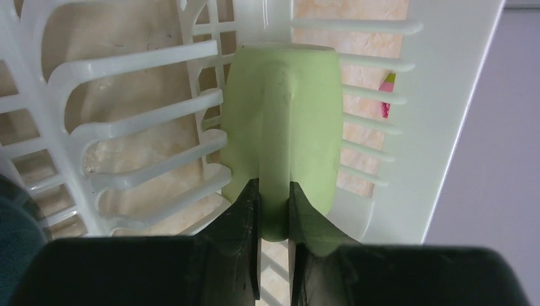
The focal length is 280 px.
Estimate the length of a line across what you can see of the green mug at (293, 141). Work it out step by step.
Physical size ≈ 6.8 cm
Edge pixels: (228, 141), (341, 141)
Apparent size = 341 − 228 = 113 px
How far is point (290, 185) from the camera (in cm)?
13.3
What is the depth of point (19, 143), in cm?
12.0
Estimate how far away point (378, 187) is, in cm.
19.8
